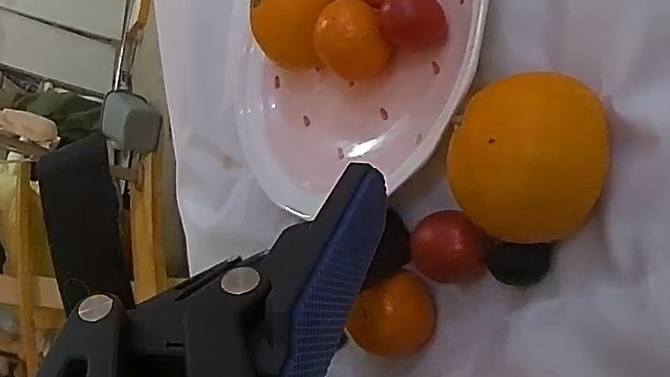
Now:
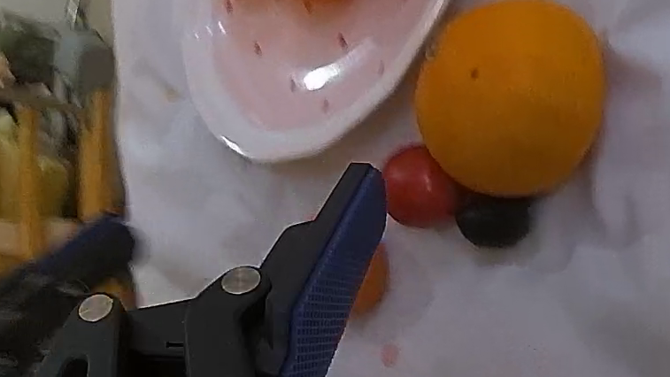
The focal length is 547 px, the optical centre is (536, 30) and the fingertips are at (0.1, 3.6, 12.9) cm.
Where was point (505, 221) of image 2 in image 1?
[530, 268]
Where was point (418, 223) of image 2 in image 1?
[455, 274]
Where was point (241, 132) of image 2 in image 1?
[295, 197]
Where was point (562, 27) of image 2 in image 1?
[566, 94]
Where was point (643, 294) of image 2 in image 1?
[651, 324]
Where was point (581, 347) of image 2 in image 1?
[596, 372]
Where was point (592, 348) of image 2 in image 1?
[607, 372]
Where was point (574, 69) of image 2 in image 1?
[576, 129]
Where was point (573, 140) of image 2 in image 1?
[581, 192]
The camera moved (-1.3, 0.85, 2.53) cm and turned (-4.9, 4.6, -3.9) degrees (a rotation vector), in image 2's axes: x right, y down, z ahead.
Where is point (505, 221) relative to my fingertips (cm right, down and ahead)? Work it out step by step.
Same point in image 1: (530, 268)
Lens distortion: significant, but it mostly cancels in the depth
With the camera's turn undone = (530, 268) rotated by (4.9, -4.6, 3.9) degrees = (473, 213)
Shift in x = 473 - 505 = -32 px
Pixels from centre = 473 - 536 = -63 px
Depth = (focal length * move right - pixels from centre * move ahead) / shift = (547 * (-1.3) - (-63) * 2.53) / (-32) = (-711.1 - (-159.39)) / (-32) = -551.71 / (-32) = 17.2 cm
Right of the camera: about -1.0 cm
Down from the camera: about 6.3 cm
From the fingertips = (right, down, depth) - fingertips = (-1.0, 6.3, 17.2) - (0.1, 3.6, 12.9) = (-1.1, 2.7, 4.3) cm
Between the fingers? no
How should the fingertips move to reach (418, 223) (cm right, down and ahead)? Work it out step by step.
Same point in image 1: (455, 274)
Lens distortion: significant, but it mostly cancels in the depth
With the camera's turn undone = (455, 274) rotated by (4.9, -4.6, 3.9) degrees = (398, 216)
Shift in x = 398 - 418 = -20 px
Pixels from centre = 398 - 536 = -138 px
Depth = (focal length * move right - pixels from centre * move ahead) / shift = (547 * (-1.3) - (-138) * 2.53) / (-20) = (-711.1 - (-349.14)) / (-20) = -361.96 / (-20) = 18.1 cm
Right of the camera: about -4.2 cm
Down from the camera: about 6.8 cm
From the fingertips = (right, down, depth) - fingertips = (-4.2, 6.8, 18.1) - (0.1, 3.6, 12.9) = (-4.3, 3.2, 5.2) cm
Between the fingers? no
